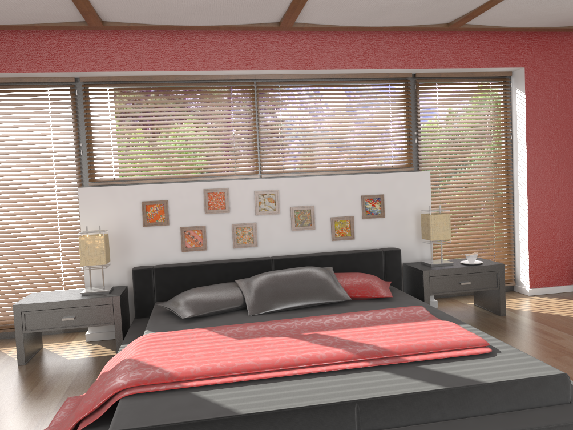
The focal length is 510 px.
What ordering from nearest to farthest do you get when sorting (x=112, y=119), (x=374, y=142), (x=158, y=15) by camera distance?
(x=158, y=15), (x=112, y=119), (x=374, y=142)

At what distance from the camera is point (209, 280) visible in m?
3.92

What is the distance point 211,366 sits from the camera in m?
2.24

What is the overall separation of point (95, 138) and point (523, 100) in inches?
150

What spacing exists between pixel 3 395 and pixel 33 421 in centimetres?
51

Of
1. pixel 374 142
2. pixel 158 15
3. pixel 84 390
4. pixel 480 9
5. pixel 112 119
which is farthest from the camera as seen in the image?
pixel 374 142

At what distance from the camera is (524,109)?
4.64 meters

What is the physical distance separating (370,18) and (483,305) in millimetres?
2536

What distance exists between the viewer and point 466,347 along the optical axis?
94.0 inches

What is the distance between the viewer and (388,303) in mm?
3427

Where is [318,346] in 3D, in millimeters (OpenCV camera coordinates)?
(153, 635, 2437)

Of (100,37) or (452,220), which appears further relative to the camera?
(452,220)

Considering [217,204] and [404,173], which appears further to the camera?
[404,173]

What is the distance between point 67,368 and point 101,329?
2.05 ft

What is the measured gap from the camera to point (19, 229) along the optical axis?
4.15 metres

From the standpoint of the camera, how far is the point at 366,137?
14.9ft

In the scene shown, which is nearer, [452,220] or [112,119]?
[112,119]

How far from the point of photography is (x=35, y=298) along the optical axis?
363cm

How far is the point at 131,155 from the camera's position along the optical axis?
14.0 ft

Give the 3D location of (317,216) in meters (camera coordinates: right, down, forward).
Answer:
(0.26, 0.01, 4.23)

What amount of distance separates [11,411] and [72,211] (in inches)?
71.2

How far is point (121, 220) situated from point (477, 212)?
3208 mm

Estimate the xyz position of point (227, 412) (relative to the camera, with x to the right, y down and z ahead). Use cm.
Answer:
(-22, 74, 190)
